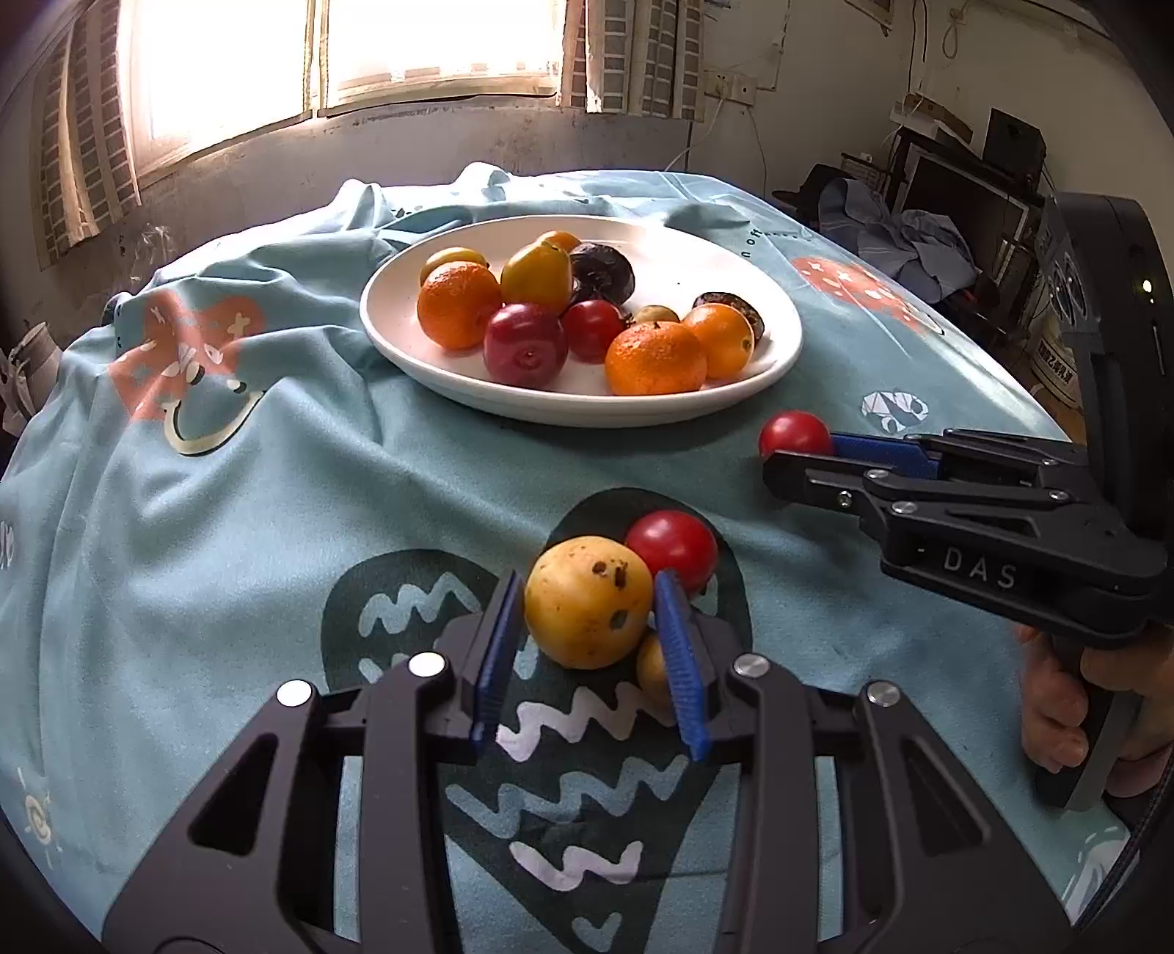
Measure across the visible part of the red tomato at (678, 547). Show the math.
True size ≈ 3.0 cm
Edges: (633, 524), (716, 567)
Apparent size = sqrt((716 - 633)^2 + (567 - 524)^2) = 93 px
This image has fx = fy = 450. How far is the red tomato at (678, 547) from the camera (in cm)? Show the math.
Depth = focal length * true size / apparent size = 450 * 3.0 / 93 = 14.5 cm
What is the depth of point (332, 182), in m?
0.736
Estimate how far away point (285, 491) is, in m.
0.159
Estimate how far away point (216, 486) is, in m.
0.156
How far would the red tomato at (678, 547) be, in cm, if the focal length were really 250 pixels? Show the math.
Depth = focal length * true size / apparent size = 250 * 3.0 / 93 = 8.1 cm
